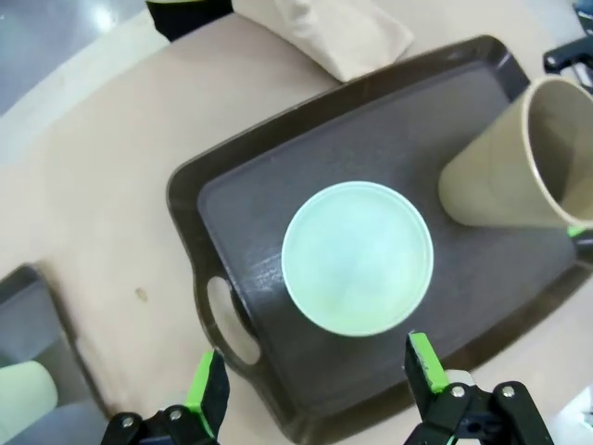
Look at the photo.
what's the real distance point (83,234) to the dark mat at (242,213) 16.4 centimetres
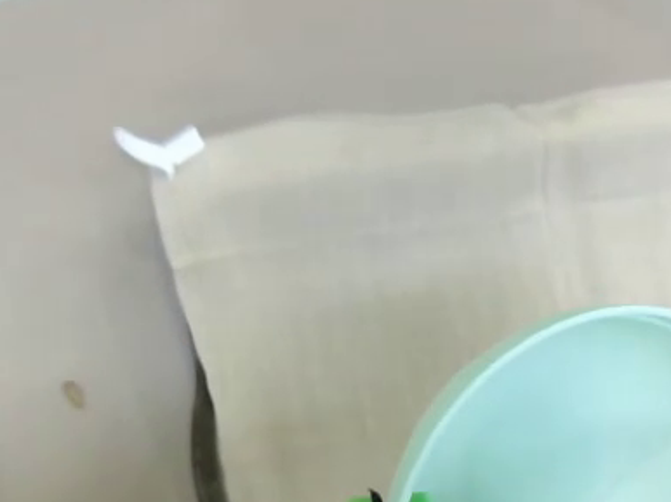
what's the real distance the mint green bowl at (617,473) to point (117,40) 31.8 centimetres
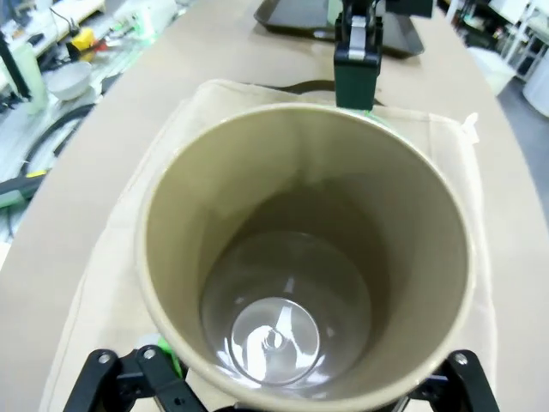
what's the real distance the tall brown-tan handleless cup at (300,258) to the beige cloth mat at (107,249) 17.5 centimetres
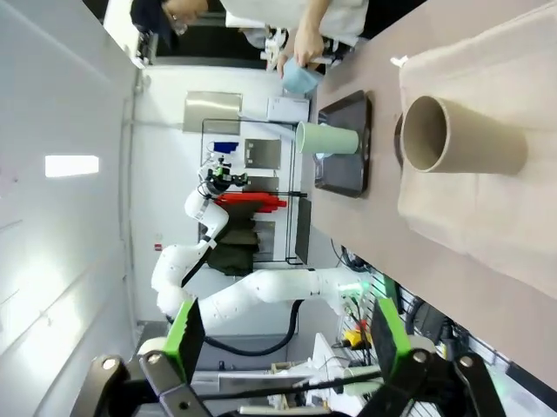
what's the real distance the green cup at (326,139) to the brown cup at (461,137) 54.0 centimetres
